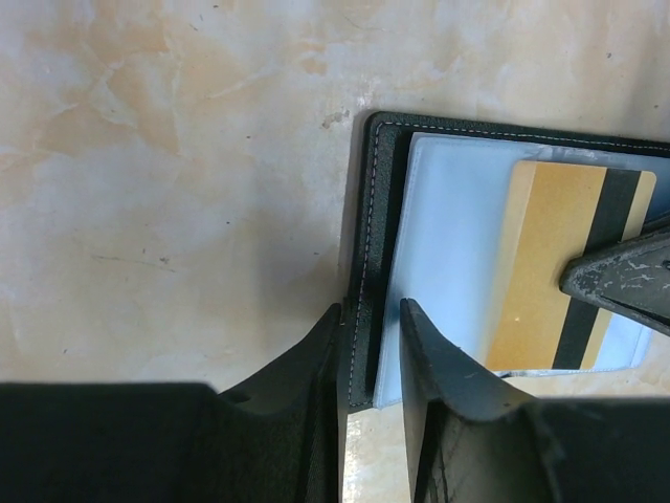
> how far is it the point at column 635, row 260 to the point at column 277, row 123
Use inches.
5.2 in
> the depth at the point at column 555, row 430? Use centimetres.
3.4 cm
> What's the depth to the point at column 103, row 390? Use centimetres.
3.6 cm
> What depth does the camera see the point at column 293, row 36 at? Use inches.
4.7 in
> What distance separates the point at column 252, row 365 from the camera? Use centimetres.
14.9 cm
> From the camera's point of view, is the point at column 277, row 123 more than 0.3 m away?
no
